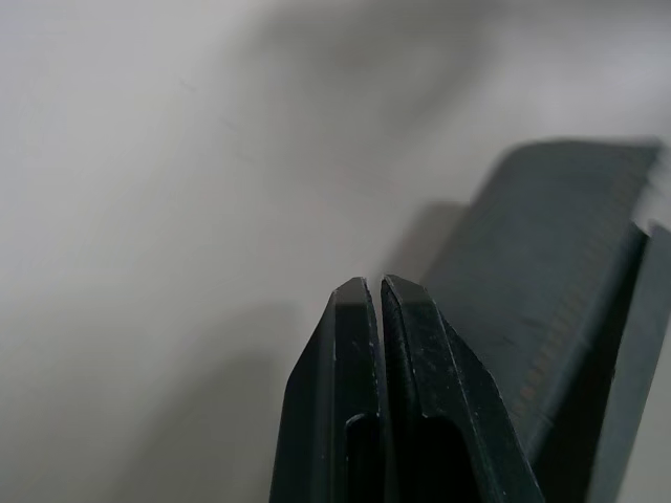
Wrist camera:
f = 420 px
depth to the spot at pixel x=437, y=319: 73 mm
depth to the spot at pixel x=398, y=302: 78 mm
depth to the spot at pixel x=499, y=396: 63 mm
depth to the spot at pixel x=260, y=167: 160 mm
depth to the spot at pixel x=516, y=391: 83 mm
depth to the spot at pixel x=624, y=226: 110 mm
Euclidean the spot at pixel x=437, y=319–the spot at pixel x=398, y=302: 8 mm
depth of the spot at pixel x=346, y=85: 184 mm
